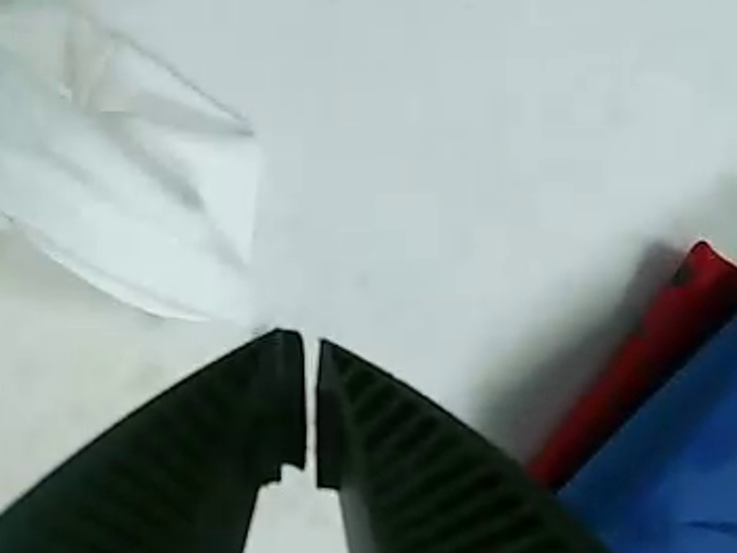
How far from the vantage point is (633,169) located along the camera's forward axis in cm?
31.2

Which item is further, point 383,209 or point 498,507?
point 383,209

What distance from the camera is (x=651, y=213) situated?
315 millimetres

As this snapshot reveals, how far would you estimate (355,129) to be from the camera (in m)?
0.287

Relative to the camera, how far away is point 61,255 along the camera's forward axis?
10.04 inches

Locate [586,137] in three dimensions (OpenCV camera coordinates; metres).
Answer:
(0.070, -0.044, 0.307)

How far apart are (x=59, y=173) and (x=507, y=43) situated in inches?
5.59

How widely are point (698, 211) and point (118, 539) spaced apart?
0.871ft

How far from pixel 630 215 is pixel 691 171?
26 millimetres

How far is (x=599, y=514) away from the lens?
0.813ft

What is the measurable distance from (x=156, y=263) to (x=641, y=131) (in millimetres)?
161

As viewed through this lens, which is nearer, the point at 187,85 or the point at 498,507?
the point at 498,507

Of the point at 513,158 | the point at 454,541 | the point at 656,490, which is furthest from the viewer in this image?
the point at 513,158

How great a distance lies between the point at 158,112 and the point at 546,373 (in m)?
0.146

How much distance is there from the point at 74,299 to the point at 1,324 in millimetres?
21

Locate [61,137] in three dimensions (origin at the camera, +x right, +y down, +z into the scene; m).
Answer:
(-0.082, -0.037, 0.249)

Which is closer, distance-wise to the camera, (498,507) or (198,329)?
(498,507)

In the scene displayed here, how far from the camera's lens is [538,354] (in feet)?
1.008

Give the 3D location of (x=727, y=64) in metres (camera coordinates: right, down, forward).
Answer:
(0.119, -0.071, 0.319)

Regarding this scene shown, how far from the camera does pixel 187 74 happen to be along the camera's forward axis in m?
0.273

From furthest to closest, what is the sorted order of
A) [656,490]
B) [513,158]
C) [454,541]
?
[513,158] → [656,490] → [454,541]

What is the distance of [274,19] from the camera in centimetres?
27.8

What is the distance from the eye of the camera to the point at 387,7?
11.29 inches
